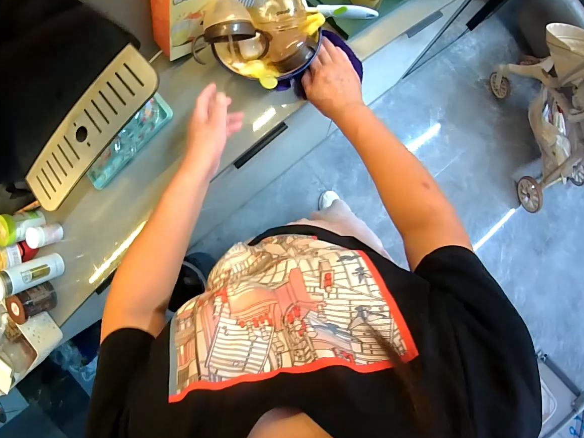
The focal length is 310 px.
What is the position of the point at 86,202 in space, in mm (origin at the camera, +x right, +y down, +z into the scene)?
(-664, -67, 848)

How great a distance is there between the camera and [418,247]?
372 mm

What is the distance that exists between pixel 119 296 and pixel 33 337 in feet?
1.445

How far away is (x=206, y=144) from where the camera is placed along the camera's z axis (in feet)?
1.261

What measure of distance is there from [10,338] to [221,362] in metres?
0.719

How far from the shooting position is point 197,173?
381 millimetres

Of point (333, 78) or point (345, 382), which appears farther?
point (333, 78)

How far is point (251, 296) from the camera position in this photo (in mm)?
278

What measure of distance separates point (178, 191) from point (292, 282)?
0.626 feet

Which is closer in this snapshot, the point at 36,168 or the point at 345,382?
the point at 345,382

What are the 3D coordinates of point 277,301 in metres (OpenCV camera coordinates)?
(-0.012, 0.070, 0.256)

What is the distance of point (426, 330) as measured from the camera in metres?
0.198

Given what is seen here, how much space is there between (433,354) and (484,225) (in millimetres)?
1405

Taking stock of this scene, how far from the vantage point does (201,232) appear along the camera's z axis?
1.401 m

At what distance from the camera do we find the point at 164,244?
1.212 feet

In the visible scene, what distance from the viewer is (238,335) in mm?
249

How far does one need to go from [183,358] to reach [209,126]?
290 millimetres

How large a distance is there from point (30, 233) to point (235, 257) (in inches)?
18.55

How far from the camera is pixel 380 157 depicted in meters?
0.416

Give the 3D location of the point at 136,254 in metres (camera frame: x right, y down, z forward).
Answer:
(-0.193, 0.044, 0.349)
